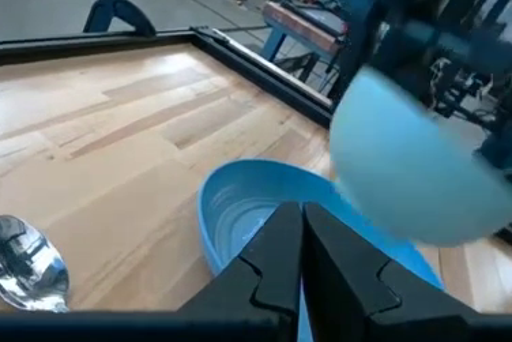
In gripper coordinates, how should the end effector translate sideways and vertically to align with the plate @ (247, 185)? Left 31mm and down 127mm.
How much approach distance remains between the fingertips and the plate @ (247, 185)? 295mm.
